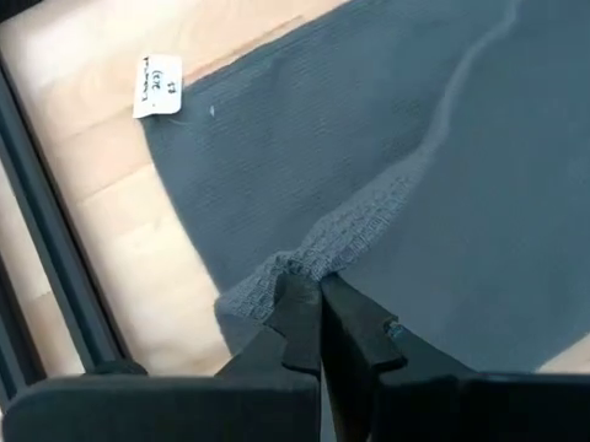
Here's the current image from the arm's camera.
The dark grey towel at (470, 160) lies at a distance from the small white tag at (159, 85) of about 0.217 meters.
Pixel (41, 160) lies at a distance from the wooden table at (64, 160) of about 0.014 meters.
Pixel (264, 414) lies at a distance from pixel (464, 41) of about 0.302 meters.
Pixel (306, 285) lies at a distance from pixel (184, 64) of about 0.243 meters.
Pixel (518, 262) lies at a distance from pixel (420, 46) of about 0.156 meters.
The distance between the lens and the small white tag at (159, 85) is 0.278 meters.
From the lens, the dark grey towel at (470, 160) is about 0.260 meters away.
